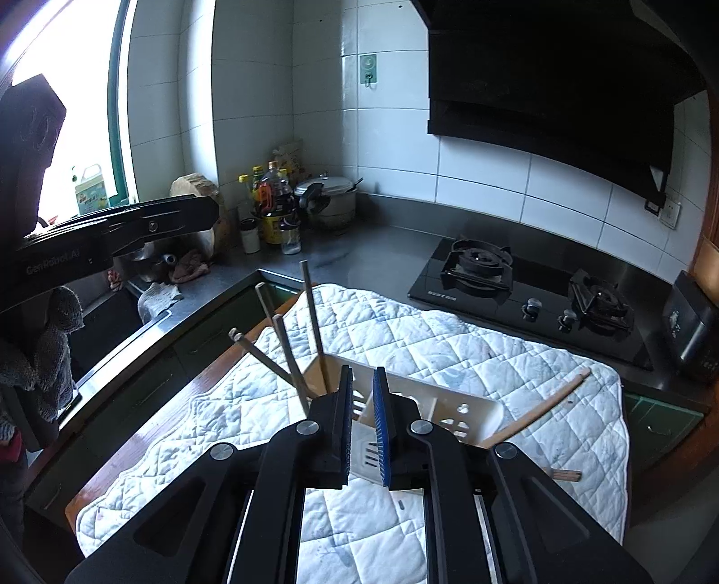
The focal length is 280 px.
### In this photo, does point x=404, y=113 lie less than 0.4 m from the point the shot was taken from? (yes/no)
No

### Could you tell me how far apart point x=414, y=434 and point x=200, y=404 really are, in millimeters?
Approx. 404 mm

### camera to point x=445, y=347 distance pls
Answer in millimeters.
Approx. 482 mm

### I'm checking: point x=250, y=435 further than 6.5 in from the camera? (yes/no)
Yes

